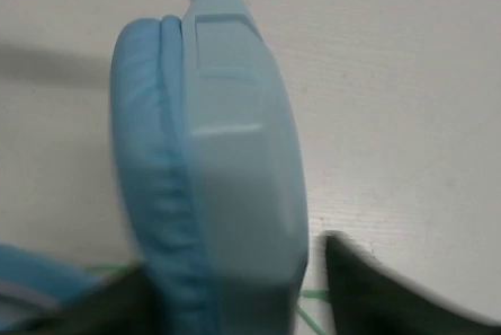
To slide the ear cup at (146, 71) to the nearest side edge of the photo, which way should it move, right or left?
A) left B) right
A)

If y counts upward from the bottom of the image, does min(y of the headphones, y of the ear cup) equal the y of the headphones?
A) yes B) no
A)

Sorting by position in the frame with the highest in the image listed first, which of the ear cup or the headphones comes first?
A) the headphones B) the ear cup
B)

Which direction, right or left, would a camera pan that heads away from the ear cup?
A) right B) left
A)

